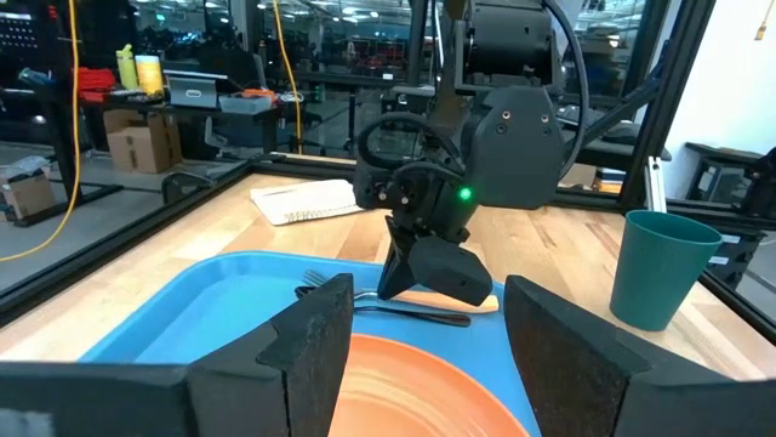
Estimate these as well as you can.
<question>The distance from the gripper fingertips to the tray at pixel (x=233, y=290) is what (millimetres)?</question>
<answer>Roughly 351 millimetres</answer>
